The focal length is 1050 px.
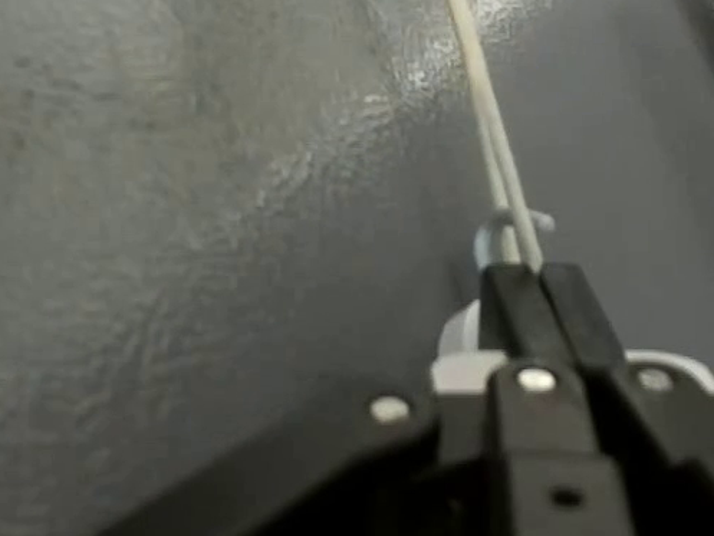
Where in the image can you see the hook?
(484, 246)

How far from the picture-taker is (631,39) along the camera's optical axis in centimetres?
36.2

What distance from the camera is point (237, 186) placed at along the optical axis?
0.569 ft

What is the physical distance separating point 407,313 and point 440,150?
1.96 inches

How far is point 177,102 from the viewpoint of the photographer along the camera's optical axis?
174mm

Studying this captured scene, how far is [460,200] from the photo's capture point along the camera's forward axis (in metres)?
0.216

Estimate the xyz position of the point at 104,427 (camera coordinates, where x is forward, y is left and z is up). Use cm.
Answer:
(13.4, 3.2, -2.0)

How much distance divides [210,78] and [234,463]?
3.55 inches

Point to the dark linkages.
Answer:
[216, 519]

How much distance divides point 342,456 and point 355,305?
0.067 m

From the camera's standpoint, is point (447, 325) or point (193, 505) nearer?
point (193, 505)

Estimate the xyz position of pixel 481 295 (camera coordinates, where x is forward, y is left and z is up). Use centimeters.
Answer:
(16.3, -1.9, -0.4)

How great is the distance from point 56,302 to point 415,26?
0.131m

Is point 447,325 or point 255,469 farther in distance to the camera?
point 447,325

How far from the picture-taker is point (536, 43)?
0.294 metres

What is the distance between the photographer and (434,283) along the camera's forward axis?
19.6cm

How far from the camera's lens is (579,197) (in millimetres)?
259

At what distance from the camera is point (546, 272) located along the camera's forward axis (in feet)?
0.538

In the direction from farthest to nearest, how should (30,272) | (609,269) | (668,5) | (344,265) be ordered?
(668,5) → (609,269) → (344,265) → (30,272)
